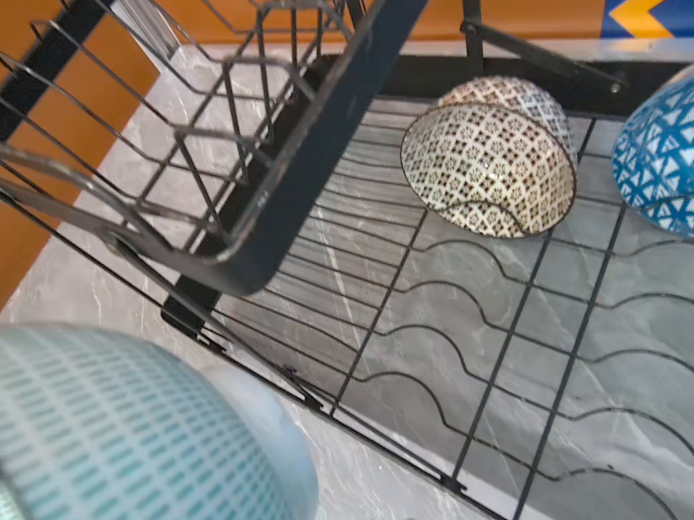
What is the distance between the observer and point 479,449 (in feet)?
0.973

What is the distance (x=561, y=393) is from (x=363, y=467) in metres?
0.138

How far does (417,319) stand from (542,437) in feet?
0.365

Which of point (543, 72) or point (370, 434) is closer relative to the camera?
point (370, 434)

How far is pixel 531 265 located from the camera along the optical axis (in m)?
0.342

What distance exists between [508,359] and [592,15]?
0.315m

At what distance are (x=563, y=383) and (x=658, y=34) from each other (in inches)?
12.50

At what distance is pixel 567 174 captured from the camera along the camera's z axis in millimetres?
290

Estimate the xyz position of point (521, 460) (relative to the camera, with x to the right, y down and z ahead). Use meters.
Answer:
(0.105, 0.116, 0.281)

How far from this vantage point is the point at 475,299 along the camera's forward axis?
0.342m

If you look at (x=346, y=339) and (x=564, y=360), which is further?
(x=346, y=339)

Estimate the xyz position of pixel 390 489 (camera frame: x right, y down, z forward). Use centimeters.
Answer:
(2.8, 14.8, 30.3)

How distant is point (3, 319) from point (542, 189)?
24.68 inches

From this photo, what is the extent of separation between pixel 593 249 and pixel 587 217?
3.3 cm

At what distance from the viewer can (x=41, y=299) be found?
1.731ft

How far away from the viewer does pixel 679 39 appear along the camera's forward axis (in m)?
0.426

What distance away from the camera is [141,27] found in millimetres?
672

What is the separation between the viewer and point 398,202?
0.381 metres

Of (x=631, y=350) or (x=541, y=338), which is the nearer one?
(x=631, y=350)

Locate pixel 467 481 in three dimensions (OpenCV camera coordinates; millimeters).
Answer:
(75, 134, 290)

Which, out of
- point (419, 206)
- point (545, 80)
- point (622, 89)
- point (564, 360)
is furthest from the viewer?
point (419, 206)

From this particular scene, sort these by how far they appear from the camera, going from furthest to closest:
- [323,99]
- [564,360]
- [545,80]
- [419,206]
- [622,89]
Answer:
[419,206] → [545,80] → [622,89] → [564,360] → [323,99]

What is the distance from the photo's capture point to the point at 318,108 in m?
0.122
